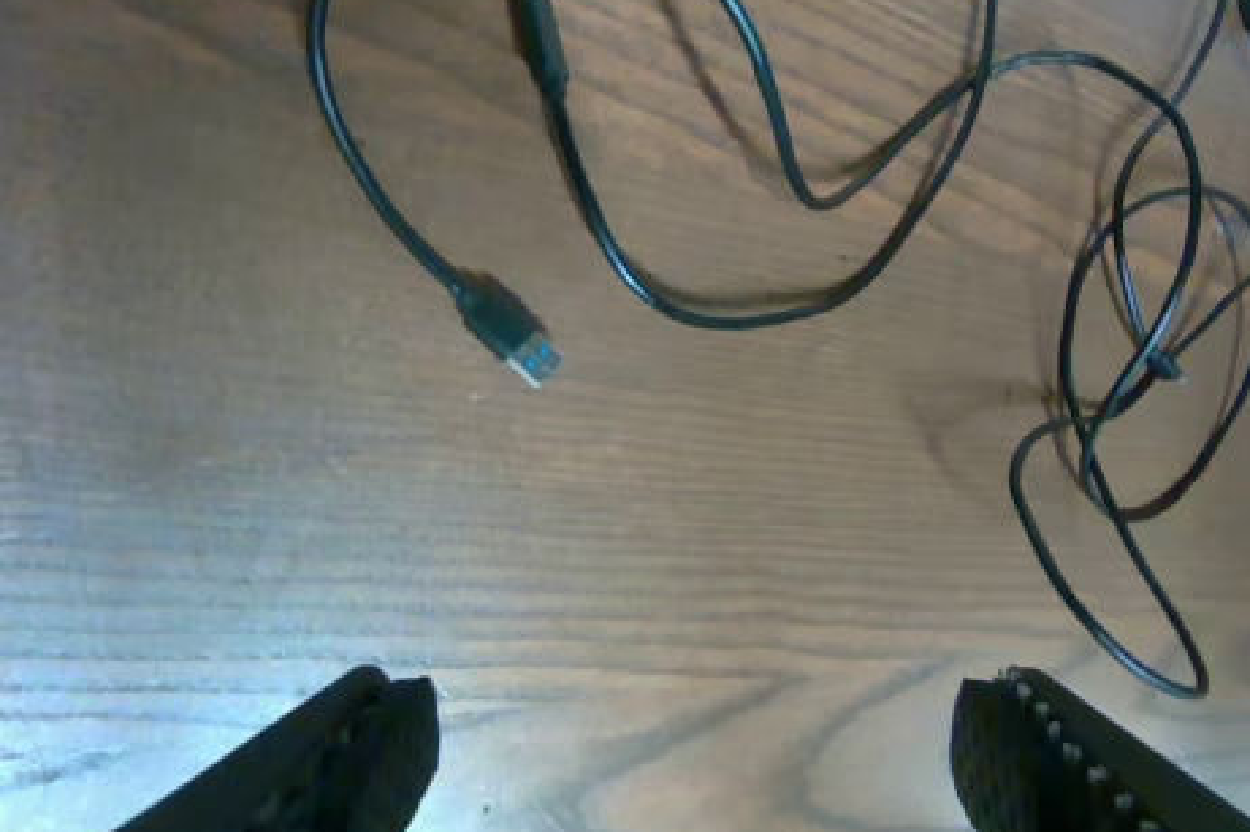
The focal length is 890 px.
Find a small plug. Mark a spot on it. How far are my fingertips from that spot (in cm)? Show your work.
Where the fingertips would meet: pixel (692, 719), depth ≈ 9.5 cm
Small plug: pixel (505, 323), depth ≈ 26.6 cm
Ahead = object depth - fingertip depth = 26.6 - 9.5 = 17.1 cm
Right of the fingertips ≈ -5.8 cm
Down from the fingertips ≈ -5.9 cm
Total distance = √(ahead² + right² + down²) = √(17.1² + (-5.8)² + (-5.9)²) = 19.0 cm
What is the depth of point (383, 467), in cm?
25.9
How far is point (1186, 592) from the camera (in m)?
0.482
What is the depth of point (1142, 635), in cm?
46.2
